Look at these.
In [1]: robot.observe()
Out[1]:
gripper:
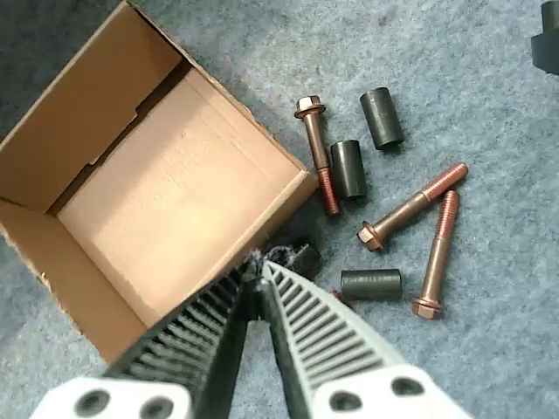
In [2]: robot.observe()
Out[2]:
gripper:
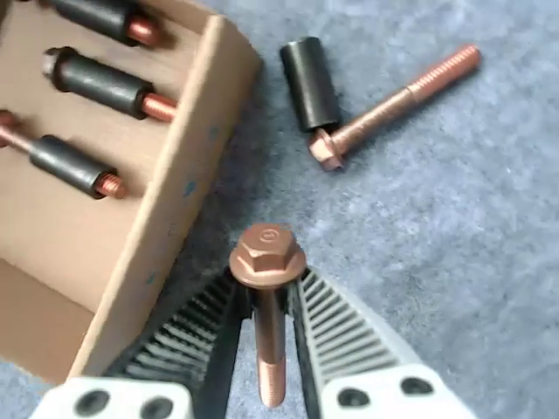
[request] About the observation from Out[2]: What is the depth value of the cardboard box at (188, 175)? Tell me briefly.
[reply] About 15.1 centimetres.
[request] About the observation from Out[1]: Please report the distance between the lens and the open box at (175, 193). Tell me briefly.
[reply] Around 27.2 centimetres.
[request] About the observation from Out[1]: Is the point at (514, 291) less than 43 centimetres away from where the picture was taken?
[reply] Yep
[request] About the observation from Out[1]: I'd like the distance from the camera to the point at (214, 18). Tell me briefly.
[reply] 28.0 centimetres or so.
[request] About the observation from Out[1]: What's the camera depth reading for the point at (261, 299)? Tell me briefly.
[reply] 12.4 centimetres.
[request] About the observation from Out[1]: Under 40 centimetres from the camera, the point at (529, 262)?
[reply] Yep
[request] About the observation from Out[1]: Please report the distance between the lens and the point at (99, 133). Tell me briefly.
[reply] It's 27.5 centimetres away.
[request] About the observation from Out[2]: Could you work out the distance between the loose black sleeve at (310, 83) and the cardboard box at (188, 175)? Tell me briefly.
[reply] That's roughly 6.0 centimetres.
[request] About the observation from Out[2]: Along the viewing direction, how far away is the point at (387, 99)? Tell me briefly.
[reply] 15.9 centimetres.
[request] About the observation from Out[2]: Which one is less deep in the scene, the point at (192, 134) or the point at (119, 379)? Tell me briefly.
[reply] Closer: the point at (119, 379)
